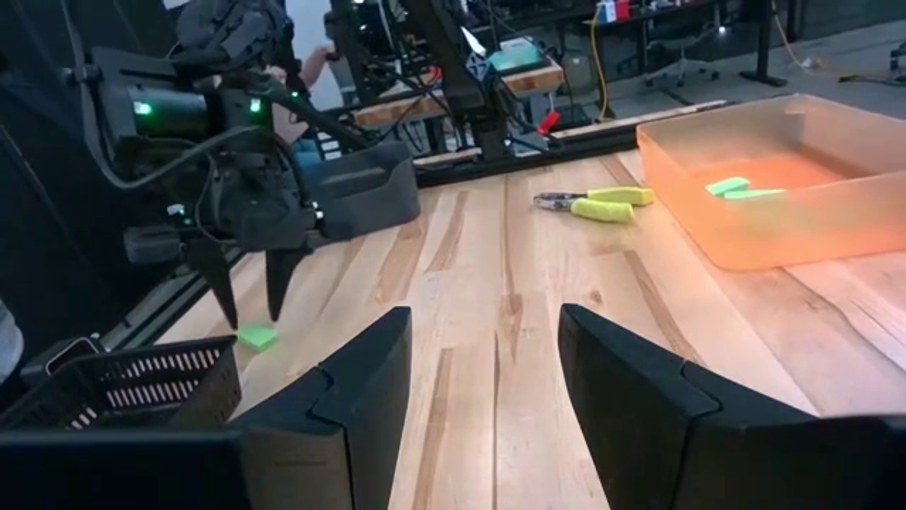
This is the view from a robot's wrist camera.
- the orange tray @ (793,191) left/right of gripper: right
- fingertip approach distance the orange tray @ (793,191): 9.0 inches
